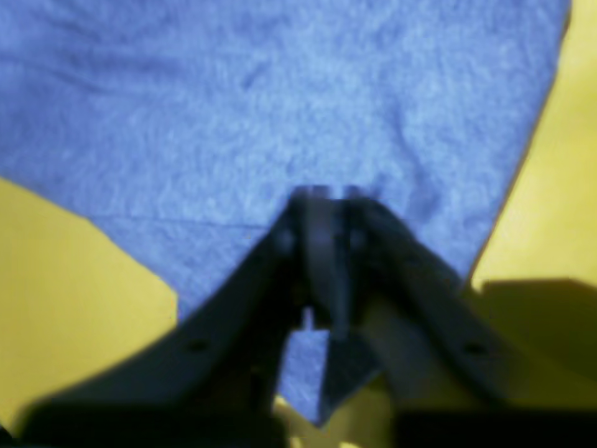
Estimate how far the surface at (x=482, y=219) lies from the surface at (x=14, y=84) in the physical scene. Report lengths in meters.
0.234m
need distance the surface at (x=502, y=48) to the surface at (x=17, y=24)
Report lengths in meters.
0.247m
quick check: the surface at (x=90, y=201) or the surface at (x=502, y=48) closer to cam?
The surface at (x=502, y=48)
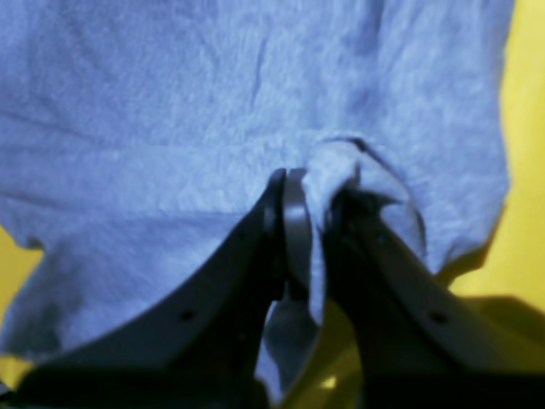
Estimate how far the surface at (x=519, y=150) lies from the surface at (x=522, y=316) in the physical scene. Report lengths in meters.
0.087m
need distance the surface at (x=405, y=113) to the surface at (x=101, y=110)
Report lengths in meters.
0.180m
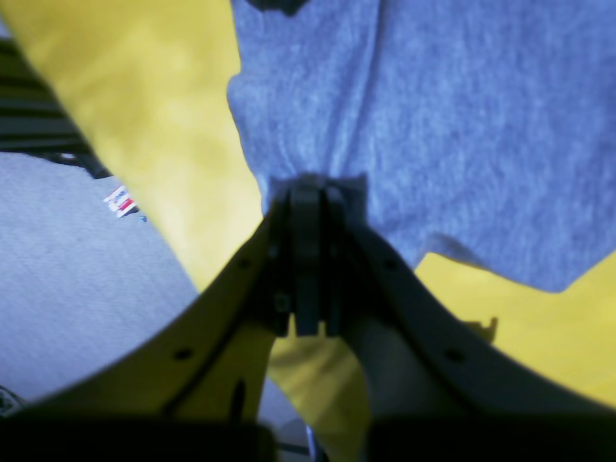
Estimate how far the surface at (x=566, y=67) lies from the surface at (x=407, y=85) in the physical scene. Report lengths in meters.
0.060m
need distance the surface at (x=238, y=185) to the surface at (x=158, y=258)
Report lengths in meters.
0.949m
